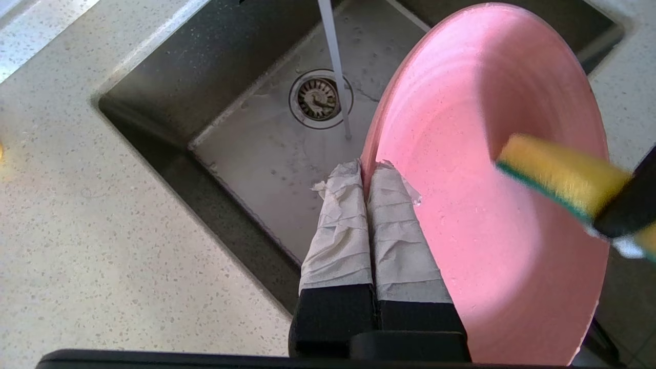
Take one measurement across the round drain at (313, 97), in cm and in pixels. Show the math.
Actual span ~ 12.4 cm
Edges: (306, 72), (322, 129)
Span in pixels = sqrt((322 - 306)**2 + (129 - 72)**2) = 59 px
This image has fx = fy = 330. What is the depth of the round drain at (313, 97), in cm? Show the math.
Depth = focal length * actual span / span in pixels = 330 * 12.4 / 59 = 69.4 cm
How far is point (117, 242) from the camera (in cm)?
36.1
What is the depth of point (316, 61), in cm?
67.5
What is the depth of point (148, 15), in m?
0.417
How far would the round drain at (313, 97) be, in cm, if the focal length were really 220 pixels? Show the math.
Depth = focal length * actual span / span in pixels = 220 * 12.4 / 59 = 46.2 cm
